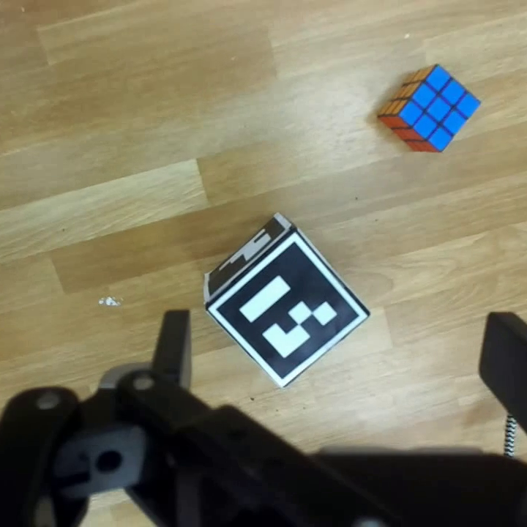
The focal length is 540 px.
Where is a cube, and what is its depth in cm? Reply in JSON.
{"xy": [289, 308], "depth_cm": 23.6}
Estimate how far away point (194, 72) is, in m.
0.276
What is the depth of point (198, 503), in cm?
9.9
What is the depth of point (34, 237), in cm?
29.2
